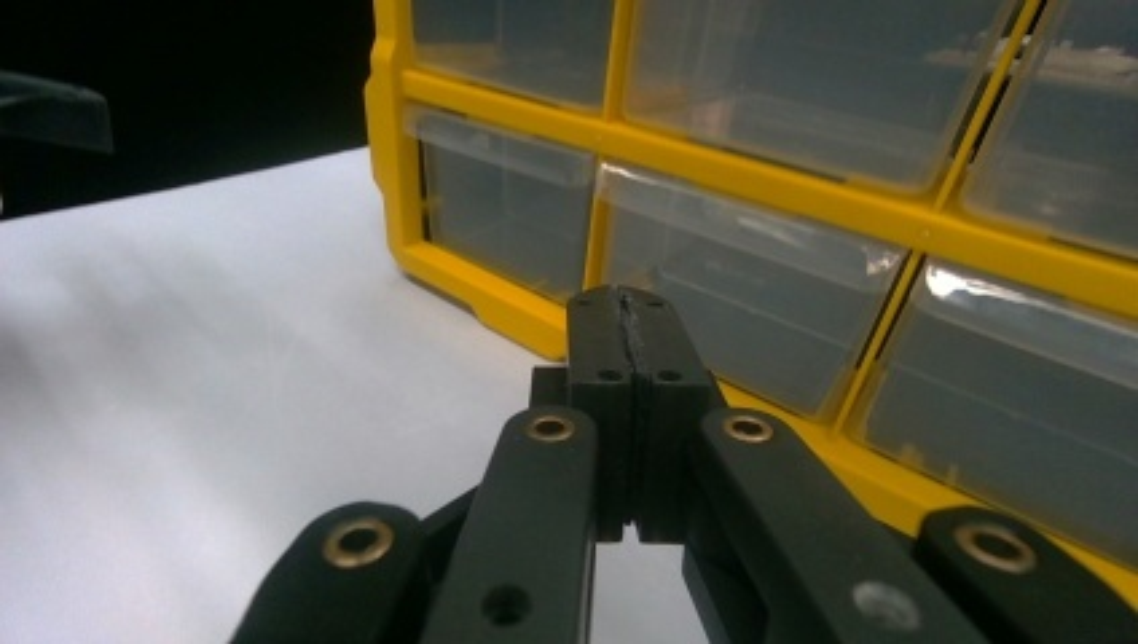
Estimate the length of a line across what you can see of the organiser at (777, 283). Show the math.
Real size ≈ 11.0 cm
Opposite edges: (607, 256), (866, 335)
Size in pixels = √((866 - 607)² + (335 - 256)²) = 271 px
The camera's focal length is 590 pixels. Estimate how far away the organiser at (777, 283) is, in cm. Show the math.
Distance from the camera = focal length × real size / size in pixels = 590 × 11.0 / 271 = 23.9 cm
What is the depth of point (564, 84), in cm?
23.8
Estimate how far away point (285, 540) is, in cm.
19.9
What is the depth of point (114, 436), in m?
0.231
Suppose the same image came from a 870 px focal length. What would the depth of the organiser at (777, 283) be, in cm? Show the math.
Distance from the camera = focal length × real size / size in pixels = 870 × 11.0 / 271 = 35.3 cm
